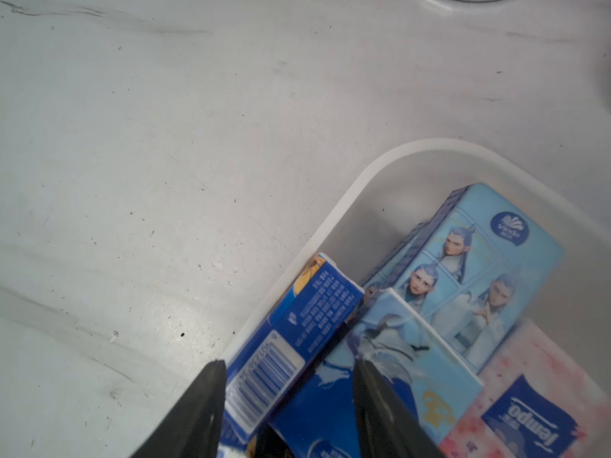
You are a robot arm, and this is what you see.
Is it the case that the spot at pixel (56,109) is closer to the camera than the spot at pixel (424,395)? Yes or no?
No
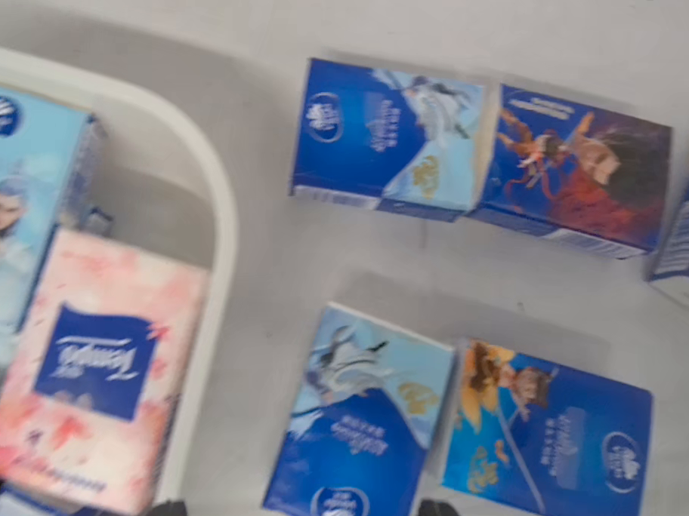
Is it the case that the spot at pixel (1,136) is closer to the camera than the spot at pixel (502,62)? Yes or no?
Yes
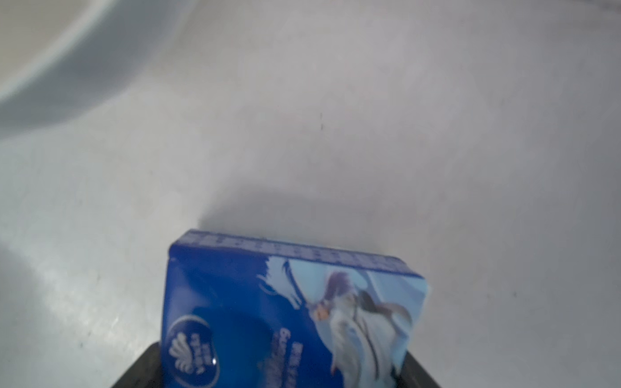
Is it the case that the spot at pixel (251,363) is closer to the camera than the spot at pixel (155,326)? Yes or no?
Yes
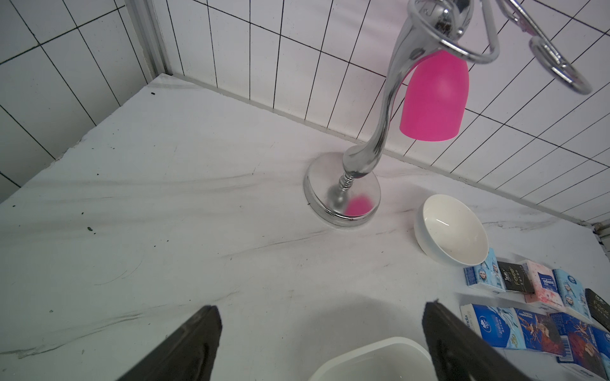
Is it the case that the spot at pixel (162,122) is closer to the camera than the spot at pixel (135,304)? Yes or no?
No
